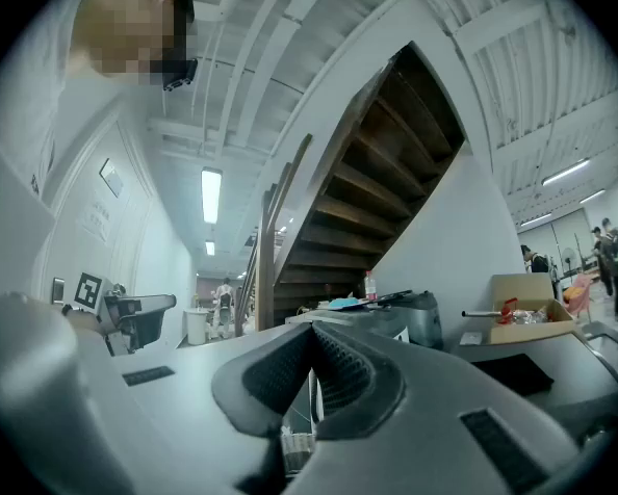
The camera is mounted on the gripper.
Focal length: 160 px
Work out how far point (291, 282) is from the machine at (400, 318). Measure in feet. No need to be exact. -> 4 feet
which of the machine at (400, 318) and point (276, 160) does the camera see from farther away -> point (276, 160)
What's the distance between point (439, 306) and point (250, 231)? Measure in feet. No need to be exact. -> 10 feet
How far is point (276, 160) from point (419, 196)? Measure in feet. No need to be exact. -> 5 feet
Give the depth of point (365, 327) relative to the camera. Measure in feet. No need to be exact. -> 2 feet
Find which of point (250, 231) and point (419, 196) lies farther from the camera. -> point (250, 231)
How far away does point (439, 306) sit from the point where this was shot? Measure in feet. No need to be exact. -> 4 feet
Is point (291, 282) set back farther from the camera than point (175, 262)? -> no
